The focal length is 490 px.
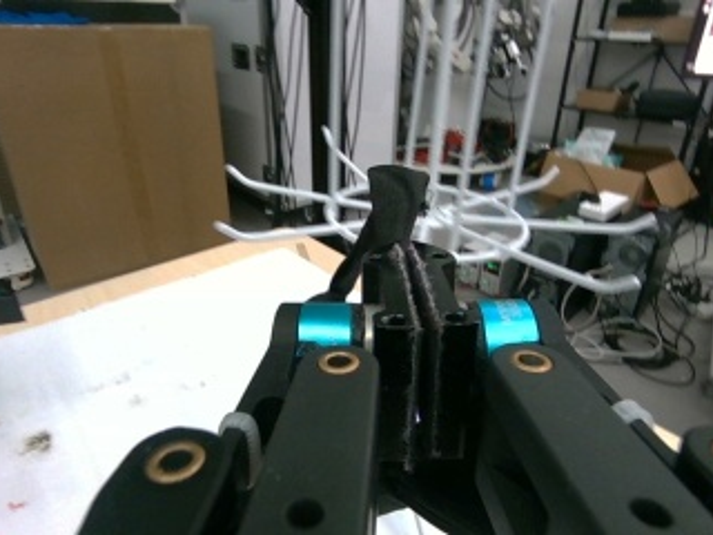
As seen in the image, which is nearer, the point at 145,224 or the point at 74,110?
the point at 74,110

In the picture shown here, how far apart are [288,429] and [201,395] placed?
0.390 metres

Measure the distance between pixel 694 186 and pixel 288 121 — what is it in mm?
2181

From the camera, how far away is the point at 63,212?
171.8cm

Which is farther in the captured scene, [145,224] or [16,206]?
[16,206]

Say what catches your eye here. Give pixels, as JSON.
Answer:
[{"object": "strap", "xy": [388, 217]}]

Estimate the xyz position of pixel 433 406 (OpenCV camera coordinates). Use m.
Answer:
(0.013, 0.024, 0.082)

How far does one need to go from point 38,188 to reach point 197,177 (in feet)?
1.806

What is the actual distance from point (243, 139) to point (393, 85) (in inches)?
30.16

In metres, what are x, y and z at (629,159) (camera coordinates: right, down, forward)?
(1.456, -0.576, 2.576)

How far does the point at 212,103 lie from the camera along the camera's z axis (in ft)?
6.212

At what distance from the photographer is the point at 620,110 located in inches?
109.39

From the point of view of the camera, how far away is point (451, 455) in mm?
84

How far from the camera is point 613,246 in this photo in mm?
1604

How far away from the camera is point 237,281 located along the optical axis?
1.947 feet

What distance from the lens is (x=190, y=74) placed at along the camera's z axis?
180.3cm

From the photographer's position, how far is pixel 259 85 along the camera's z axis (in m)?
2.107

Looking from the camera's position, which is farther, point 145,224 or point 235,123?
point 235,123
